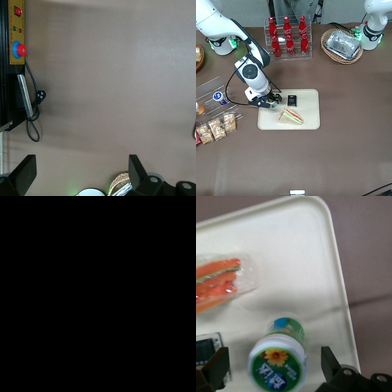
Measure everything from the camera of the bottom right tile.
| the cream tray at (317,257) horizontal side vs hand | right |
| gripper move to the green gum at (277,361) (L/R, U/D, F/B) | 0cm right, then 0cm down, then 2cm back |
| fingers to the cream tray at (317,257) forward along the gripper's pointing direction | 6cm |
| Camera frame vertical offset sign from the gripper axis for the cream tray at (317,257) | up |
